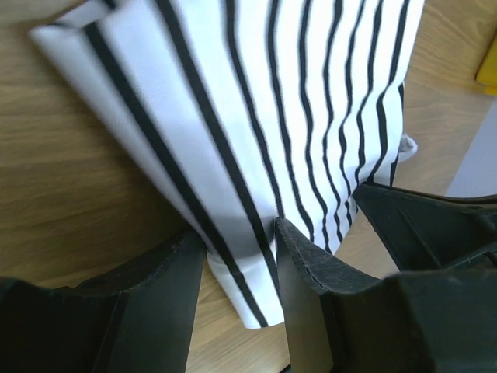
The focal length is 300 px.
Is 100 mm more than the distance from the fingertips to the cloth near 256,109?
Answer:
Yes.
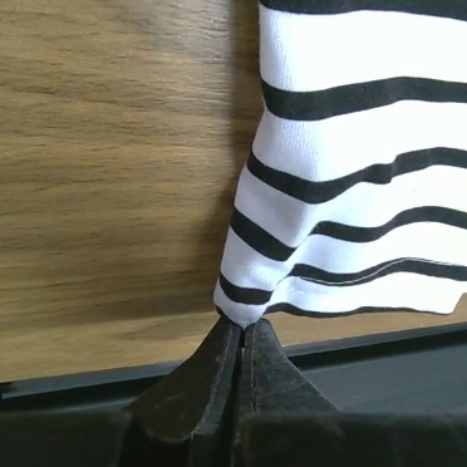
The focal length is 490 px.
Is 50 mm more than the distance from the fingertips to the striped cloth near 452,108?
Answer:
No.
